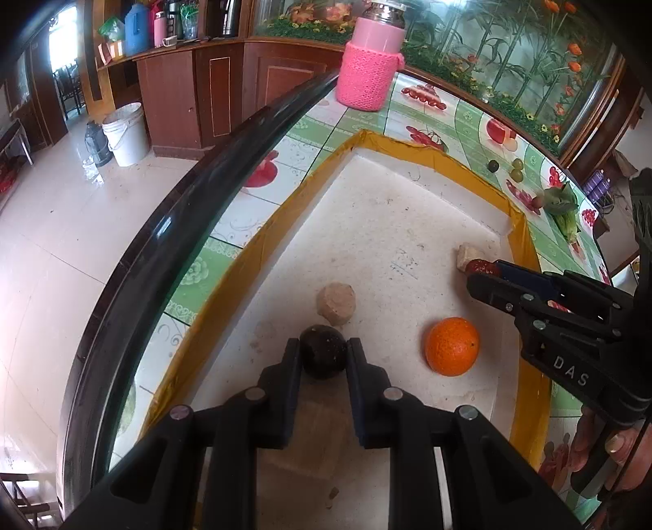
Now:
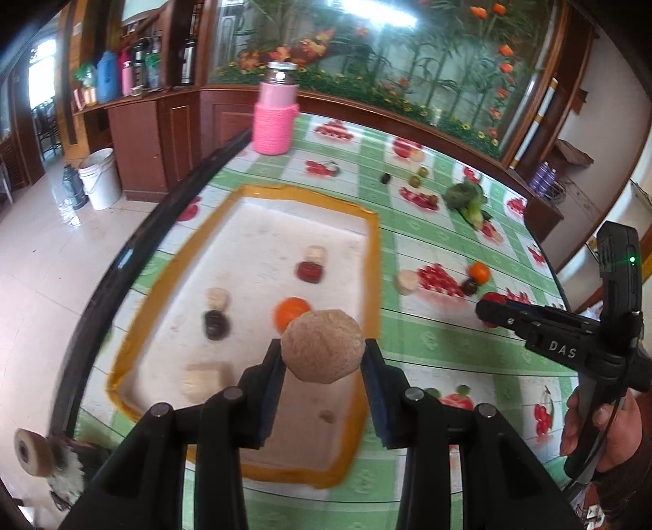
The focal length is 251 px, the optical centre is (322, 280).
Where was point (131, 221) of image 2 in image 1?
[160, 178]
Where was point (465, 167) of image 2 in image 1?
[551, 166]
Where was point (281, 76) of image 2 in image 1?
[387, 13]
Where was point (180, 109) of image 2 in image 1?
[220, 61]
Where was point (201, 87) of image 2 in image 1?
[245, 39]
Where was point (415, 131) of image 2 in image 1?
hidden
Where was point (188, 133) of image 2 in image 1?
[228, 87]
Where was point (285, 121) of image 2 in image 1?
[386, 70]
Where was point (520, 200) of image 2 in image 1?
[593, 212]
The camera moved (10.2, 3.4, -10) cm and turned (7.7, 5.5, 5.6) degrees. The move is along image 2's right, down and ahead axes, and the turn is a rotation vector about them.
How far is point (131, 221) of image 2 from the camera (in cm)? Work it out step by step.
In image 1: (160, 178)
Lens distortion: too large to triangulate
Estimated depth ≈ 119.3 cm
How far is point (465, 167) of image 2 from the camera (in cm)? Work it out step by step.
In image 1: (551, 166)
Lens distortion: too large to triangulate
Estimated depth ≈ 54.0 cm
